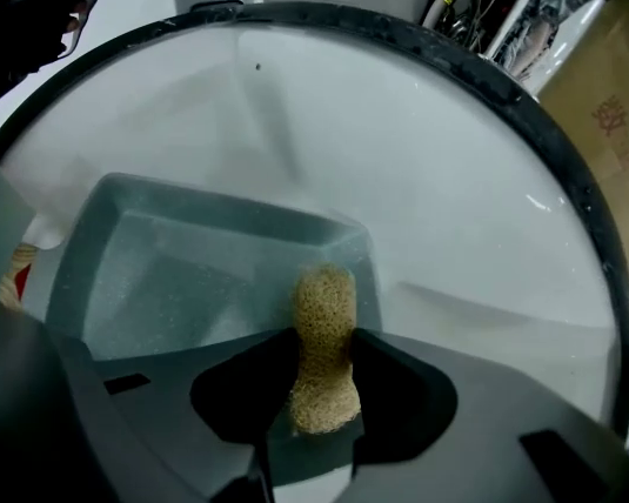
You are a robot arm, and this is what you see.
- depth from camera for pixel (433, 113)
Use a full sentence.
- From the viewpoint of this photo, pixel (433, 113) is 0.06 m away.
- Point to a yellow-brown sponge, then give the depth in metres.
- (325, 294), 0.10 m
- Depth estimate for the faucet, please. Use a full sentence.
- I'd need a view that shows the faucet, and this one doesn't.
- What's the depth to pixel (433, 174)? Use a full sentence.
- Pixel (433, 174) lies at roughly 0.08 m from the camera.
